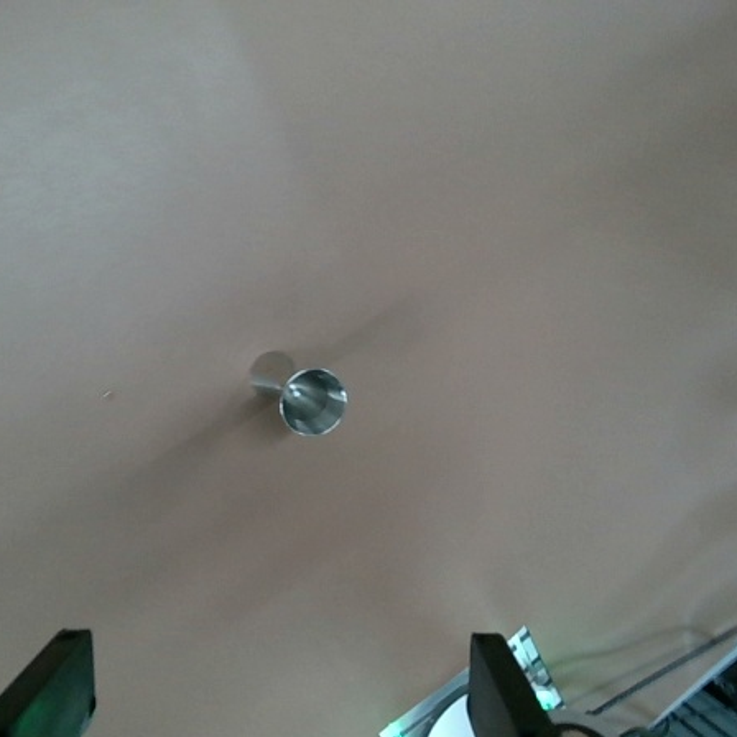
Given the gripper's current pointing direction, how far ahead of the fingertips is the steel jigger at column 311, row 400, in mm?
Answer:
309 millimetres
Distance and direction, both horizontal and vertical, from the gripper's aim to the steel jigger at column 311, row 400, in mm?
Answer:
right: 0 millimetres / up: 36 millimetres
